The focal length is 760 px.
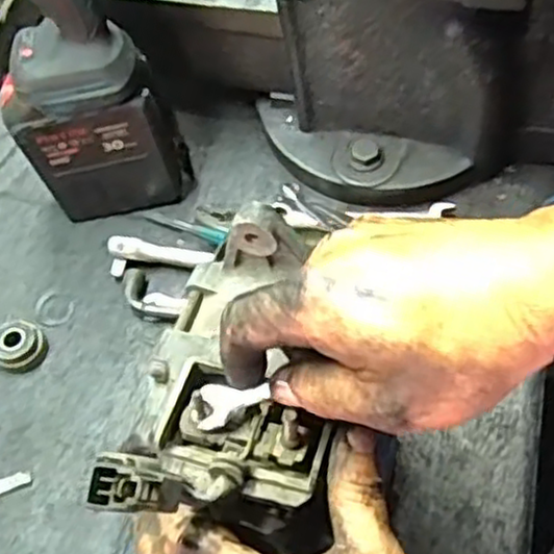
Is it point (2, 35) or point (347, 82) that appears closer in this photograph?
point (347, 82)

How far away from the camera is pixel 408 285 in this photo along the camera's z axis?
264 mm

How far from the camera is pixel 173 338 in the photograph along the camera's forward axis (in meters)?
0.375

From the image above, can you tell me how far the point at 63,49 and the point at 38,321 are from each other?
0.230 meters

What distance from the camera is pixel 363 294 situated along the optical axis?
264mm

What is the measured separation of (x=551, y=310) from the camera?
25.3 centimetres

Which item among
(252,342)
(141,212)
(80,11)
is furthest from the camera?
(141,212)

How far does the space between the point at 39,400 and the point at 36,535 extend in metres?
0.109

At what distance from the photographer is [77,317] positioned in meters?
0.674

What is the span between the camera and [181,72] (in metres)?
0.727

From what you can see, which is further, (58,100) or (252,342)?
(58,100)

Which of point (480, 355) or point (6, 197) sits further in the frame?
point (6, 197)

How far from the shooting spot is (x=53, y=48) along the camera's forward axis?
59.5 centimetres

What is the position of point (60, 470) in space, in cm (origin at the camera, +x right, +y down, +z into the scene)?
(-16.5, 14.9, 60.8)

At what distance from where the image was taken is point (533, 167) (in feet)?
2.236

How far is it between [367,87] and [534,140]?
160mm

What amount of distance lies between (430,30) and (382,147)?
14.2 centimetres

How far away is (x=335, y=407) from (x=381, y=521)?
2.42 inches

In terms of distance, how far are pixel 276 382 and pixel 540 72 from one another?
397mm

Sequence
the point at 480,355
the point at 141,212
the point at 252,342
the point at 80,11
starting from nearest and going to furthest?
the point at 480,355, the point at 252,342, the point at 80,11, the point at 141,212

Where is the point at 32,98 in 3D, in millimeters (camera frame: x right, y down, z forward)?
(-185, -137, 603)

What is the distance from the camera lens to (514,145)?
66.3 centimetres

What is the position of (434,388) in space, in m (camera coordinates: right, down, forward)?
(0.056, 0.040, 0.265)
